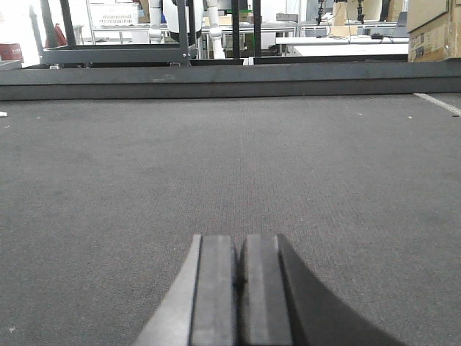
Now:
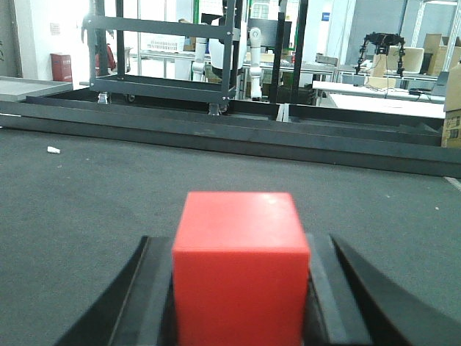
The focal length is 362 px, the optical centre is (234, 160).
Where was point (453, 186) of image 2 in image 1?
[424, 100]
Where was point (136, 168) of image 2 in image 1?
[93, 120]
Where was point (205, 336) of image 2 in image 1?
out of view
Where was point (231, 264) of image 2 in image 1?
out of view
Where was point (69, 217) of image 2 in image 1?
[19, 167]
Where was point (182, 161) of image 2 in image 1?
[143, 109]
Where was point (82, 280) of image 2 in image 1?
[36, 217]
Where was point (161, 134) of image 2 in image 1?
[117, 86]
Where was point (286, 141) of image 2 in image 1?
[251, 77]
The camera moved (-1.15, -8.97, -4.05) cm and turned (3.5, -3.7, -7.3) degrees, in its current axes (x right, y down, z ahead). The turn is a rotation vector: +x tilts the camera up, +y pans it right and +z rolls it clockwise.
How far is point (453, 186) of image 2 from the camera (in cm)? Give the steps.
Match in image 1: (424, 100)
Lens distortion: small
With the camera's turn undone = (424, 100) rotated by (-3.5, 3.7, 7.3) degrees = (458, 147)
Disparity in y = 147 - 186 = -39 px
Pixels from centre = 147 - 160 = -13 px
Depth = (focal length * move down - pixels from centre * move ahead) / disparity = (362 * (-8.97) - (-13) * (-4.05)) / (-39) = (-3247.14 - 52.65) / (-39) = -3299.79 / (-39) = 84.6 cm
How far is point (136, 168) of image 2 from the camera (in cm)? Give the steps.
Match in image 1: (93, 120)
Lens distortion: small
With the camera's turn undone = (93, 120) rotated by (-3.5, 3.7, 7.3) degrees = (125, 127)
Disparity in y = 127 - 168 = -41 px
Pixels from centre = 127 - 160 = -33 px
Depth = (focal length * move down - pixels from centre * move ahead) / disparity = (362 * (-8.97) - (-33) * (-4.05)) / (-41) = (-3247.14 - 133.65) / (-41) = -3380.79 / (-41) = 82.5 cm
